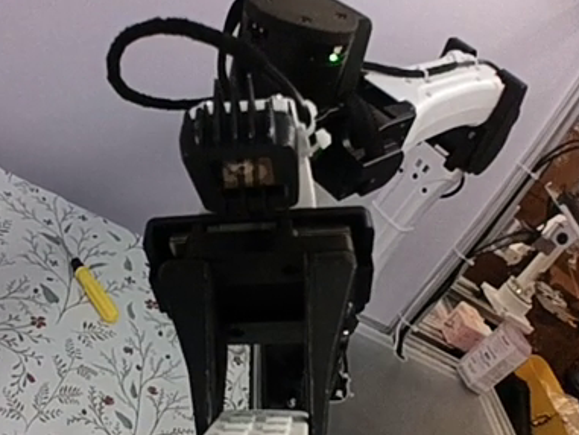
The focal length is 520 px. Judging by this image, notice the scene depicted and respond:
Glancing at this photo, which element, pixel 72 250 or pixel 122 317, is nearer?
pixel 122 317

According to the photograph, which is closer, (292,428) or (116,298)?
(292,428)

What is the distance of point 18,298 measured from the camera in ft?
1.641

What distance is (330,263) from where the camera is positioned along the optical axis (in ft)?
0.664

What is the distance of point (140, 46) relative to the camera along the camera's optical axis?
26.99 inches

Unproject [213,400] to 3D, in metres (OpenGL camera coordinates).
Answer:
(-0.029, -0.072, -0.194)

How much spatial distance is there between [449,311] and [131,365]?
2.723 ft

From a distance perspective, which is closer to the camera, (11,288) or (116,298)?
(11,288)

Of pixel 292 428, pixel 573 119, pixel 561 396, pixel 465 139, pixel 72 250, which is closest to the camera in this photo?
pixel 292 428

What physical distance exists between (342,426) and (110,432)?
0.316 meters

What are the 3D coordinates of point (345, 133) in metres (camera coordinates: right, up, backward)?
(0.034, 0.051, -0.309)

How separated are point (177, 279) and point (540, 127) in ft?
2.454

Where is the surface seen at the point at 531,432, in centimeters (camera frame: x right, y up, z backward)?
(59.3, -49.5, -108.3)

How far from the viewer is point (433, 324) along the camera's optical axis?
1.082m

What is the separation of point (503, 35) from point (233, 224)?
2.185ft

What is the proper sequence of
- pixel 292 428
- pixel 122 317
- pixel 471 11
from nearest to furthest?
pixel 292 428
pixel 122 317
pixel 471 11

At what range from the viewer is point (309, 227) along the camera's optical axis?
22.2cm

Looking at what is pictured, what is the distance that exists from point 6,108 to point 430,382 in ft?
2.749

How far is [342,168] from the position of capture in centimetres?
32.0

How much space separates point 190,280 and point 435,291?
753 millimetres

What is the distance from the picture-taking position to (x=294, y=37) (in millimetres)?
234

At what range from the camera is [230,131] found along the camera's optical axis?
153 mm

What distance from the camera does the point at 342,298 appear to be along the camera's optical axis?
19.9cm
